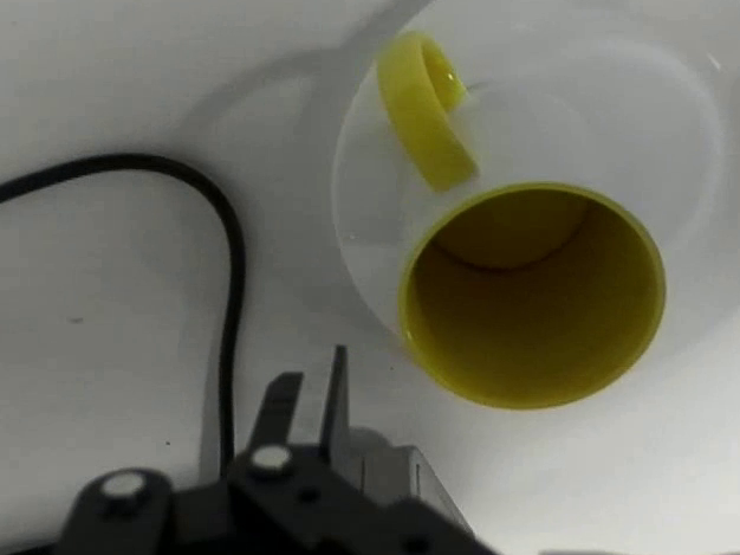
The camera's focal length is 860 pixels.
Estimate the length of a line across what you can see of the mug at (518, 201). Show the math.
Actual span ≈ 11.5 cm
Edge pixels: (502, 407), (528, 90)
Span in pixels = √((528 − 502)² + (407 − 90)²) = 318 px
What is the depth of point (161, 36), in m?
0.31
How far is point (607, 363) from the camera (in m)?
0.28
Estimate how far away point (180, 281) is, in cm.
36.5
